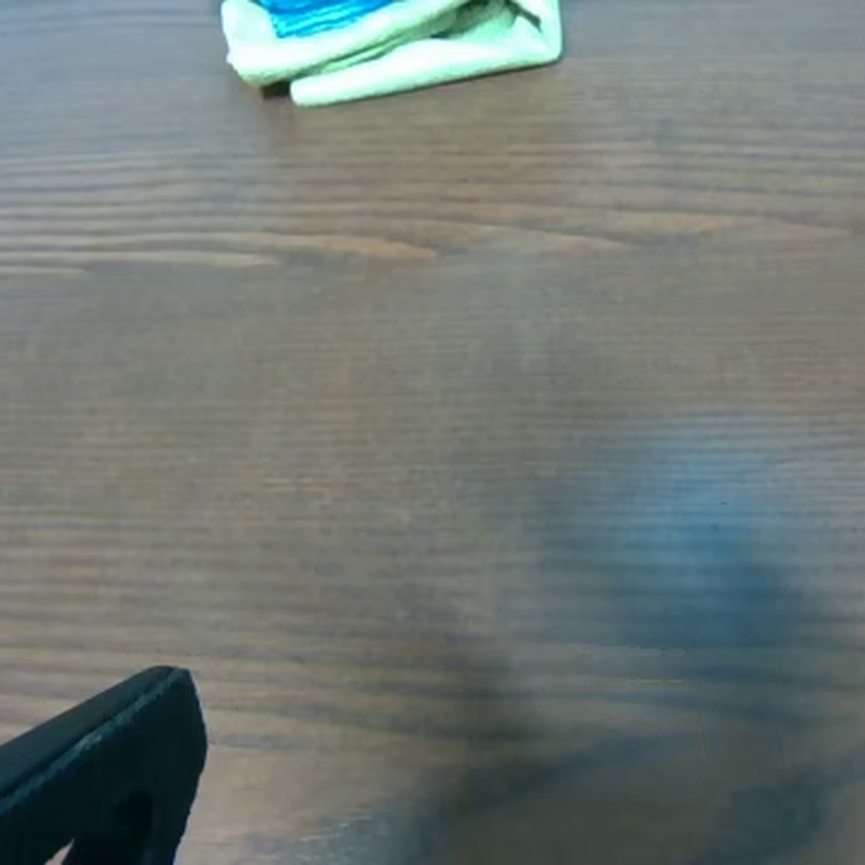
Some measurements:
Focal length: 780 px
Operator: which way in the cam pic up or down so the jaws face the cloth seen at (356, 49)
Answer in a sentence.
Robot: It's up.
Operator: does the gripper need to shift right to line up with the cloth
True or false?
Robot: False.
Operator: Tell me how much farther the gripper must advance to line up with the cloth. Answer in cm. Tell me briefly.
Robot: Something like 31.9cm.
